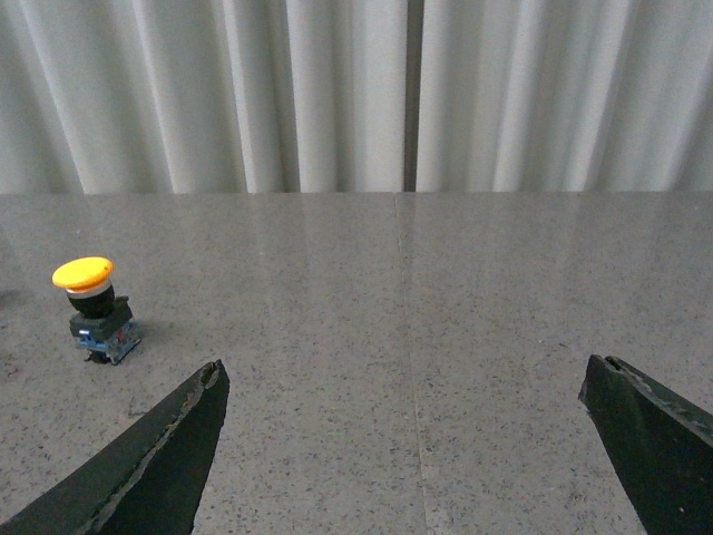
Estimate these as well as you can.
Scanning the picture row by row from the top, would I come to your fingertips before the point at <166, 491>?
yes

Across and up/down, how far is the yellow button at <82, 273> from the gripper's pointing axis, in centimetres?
left 20.1 cm and down 8.6 cm

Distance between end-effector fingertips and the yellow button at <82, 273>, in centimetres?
29.1 cm

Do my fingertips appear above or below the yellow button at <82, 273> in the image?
below

